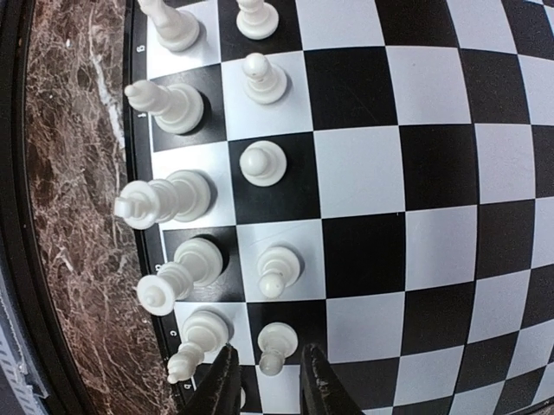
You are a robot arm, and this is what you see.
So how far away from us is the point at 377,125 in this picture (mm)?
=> 99 mm.
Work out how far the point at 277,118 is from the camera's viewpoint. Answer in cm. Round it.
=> 10 cm.
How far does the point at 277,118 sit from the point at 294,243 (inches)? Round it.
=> 2 in.
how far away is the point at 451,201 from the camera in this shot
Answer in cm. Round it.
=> 10 cm.
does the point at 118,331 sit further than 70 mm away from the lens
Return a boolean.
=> True
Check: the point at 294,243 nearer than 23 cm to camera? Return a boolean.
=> True
